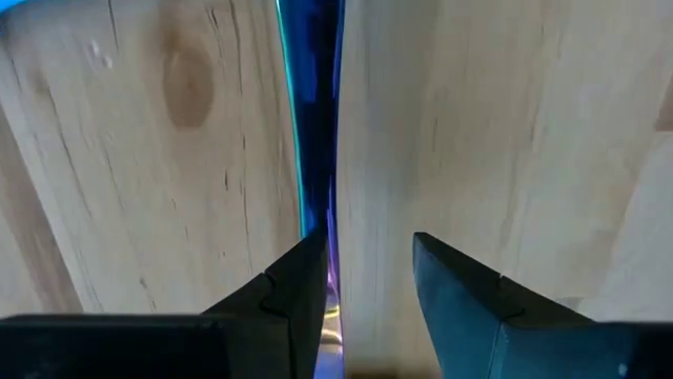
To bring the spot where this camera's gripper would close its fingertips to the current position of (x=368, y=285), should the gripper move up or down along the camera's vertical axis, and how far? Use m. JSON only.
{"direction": "down", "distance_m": 0.019}

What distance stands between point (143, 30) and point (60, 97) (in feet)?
0.128

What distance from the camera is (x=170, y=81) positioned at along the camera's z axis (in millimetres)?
112

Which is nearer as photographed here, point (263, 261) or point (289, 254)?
point (289, 254)

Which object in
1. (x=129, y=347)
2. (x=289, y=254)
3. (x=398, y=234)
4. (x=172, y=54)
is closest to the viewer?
(x=129, y=347)

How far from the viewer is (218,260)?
0.450 ft

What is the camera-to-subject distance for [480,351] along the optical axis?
6.6 centimetres

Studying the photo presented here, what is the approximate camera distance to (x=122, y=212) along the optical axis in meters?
0.130

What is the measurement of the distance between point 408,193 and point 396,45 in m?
0.050

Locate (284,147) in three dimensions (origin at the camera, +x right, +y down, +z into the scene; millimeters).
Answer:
(-19, -16, 119)

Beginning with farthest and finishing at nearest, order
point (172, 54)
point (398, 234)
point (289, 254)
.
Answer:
point (398, 234) > point (172, 54) > point (289, 254)

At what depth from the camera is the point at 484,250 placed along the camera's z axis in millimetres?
132

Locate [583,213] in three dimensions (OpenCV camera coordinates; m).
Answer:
(0.091, 0.008, 0.126)

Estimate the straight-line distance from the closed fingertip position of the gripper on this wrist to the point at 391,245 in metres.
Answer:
0.026

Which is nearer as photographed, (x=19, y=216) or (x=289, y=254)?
(x=289, y=254)

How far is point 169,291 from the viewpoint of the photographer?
144 mm

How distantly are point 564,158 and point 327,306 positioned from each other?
0.349 ft

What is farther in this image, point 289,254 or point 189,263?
point 189,263

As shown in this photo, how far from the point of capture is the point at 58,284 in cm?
14.4

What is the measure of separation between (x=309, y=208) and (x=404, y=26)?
6.7 cm

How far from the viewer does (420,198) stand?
0.410ft

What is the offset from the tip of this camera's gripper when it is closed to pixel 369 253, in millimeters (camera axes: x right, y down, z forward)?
(2, 5, 25)

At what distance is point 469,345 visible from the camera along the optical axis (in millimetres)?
70

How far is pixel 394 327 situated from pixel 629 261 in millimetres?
97

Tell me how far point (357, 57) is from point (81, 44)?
0.290 ft

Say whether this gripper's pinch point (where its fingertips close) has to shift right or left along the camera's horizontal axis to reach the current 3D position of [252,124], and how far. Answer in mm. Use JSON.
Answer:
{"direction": "left", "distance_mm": 39}

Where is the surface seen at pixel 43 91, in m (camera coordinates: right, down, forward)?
(-0.100, -0.034, 0.114)
